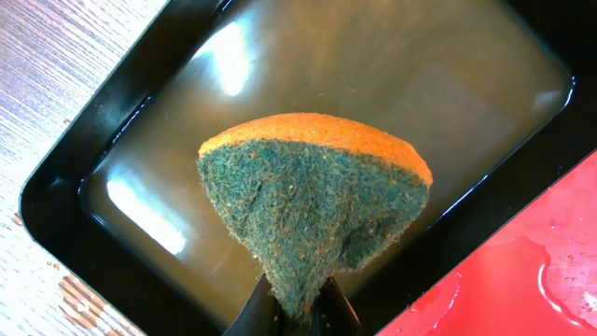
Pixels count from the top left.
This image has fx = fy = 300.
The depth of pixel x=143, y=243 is 8 in.
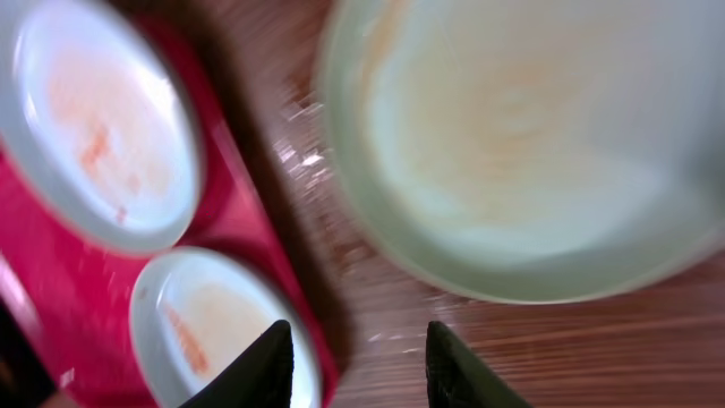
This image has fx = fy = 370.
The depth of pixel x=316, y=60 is 8 in.
